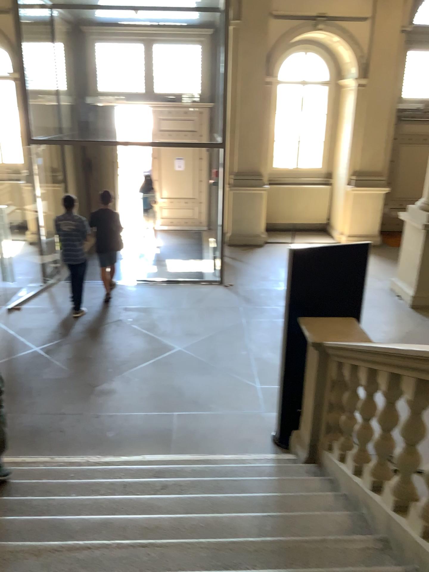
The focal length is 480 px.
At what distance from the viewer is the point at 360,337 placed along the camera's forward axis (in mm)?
3426

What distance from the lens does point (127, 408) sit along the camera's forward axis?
15.7 ft

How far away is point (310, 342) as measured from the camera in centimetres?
356

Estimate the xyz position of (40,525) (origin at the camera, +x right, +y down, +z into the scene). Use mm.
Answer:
(-931, 1318, 2566)

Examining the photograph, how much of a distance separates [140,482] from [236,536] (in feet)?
3.51

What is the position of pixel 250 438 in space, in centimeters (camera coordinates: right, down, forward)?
(33, 143, 431)

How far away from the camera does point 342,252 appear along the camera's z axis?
12.7 feet

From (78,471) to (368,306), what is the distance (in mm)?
2669

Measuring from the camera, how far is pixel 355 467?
3.09 m

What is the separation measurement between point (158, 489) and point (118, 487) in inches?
10.7

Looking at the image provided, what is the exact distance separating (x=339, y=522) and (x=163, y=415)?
2361 mm

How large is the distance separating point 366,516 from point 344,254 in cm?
196

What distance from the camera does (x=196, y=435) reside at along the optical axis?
4.33 m

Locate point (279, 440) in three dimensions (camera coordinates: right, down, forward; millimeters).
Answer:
(587, 1434, 4270)

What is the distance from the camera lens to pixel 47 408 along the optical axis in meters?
4.82

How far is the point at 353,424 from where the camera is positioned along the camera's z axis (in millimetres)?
3168

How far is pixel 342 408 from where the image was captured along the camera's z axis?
3375 mm
